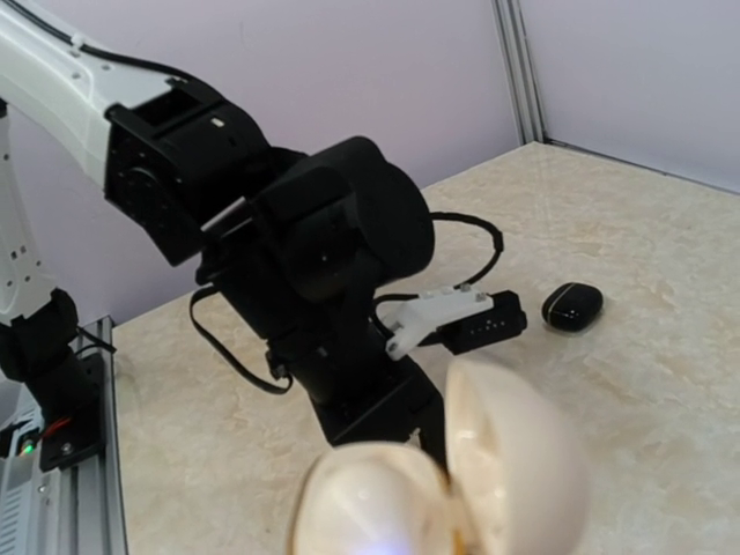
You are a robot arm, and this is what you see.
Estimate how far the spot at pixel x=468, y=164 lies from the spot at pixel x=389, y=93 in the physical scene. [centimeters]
Around 19.2 cm
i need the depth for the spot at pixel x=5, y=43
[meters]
Around 0.302 m
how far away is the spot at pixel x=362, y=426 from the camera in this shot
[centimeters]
Around 32.0 cm
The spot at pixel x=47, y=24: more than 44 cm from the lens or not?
No
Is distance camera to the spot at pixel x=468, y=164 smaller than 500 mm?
No
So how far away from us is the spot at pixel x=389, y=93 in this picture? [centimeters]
Around 86.4 cm
